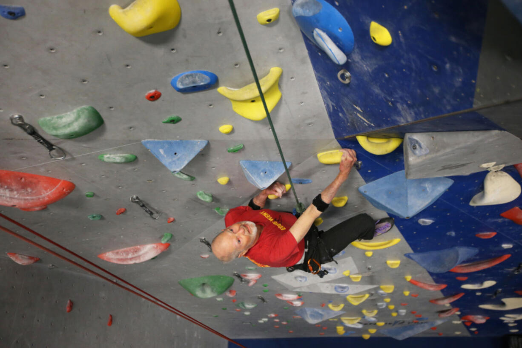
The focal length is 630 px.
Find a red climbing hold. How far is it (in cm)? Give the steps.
Pixel: (479, 265)
Edges: (449, 271), (510, 256)
Apparent size = √((510 − 449)² + (271 − 256)²) = 63 px
Actual size ≈ 48.0 cm
Depth = focal length × actual size / apparent size = 630 × 48.0 / 63 = 480.0 cm
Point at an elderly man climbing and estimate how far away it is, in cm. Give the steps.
Pixel: (293, 230)
Edges: (212, 246), (390, 218)
Apparent size = √((390 − 212)² + (246 − 218)²) = 180 px
Actual size ≈ 115.5 cm
Depth = focal length × actual size / apparent size = 630 × 115.5 / 180 = 404.2 cm
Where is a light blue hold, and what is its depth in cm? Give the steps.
Pixel: (404, 193)
Edges: (364, 195), (452, 182)
Apparent size = √((452 − 364)² + (195 − 182)²) = 89 px
Actual size ≈ 55.7 cm
Depth = focal length × actual size / apparent size = 630 × 55.7 / 89 = 394.3 cm
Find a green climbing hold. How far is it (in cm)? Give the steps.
Pixel: (72, 122)
Edges: (41, 128), (103, 119)
Apparent size = √((103 − 41)² + (128 − 119)²) = 63 px
Actual size ≈ 33.5 cm
Depth = focal length × actual size / apparent size = 630 × 33.5 / 63 = 335.0 cm
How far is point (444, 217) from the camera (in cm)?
420.4
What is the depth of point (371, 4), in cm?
275.6
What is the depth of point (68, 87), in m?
3.23
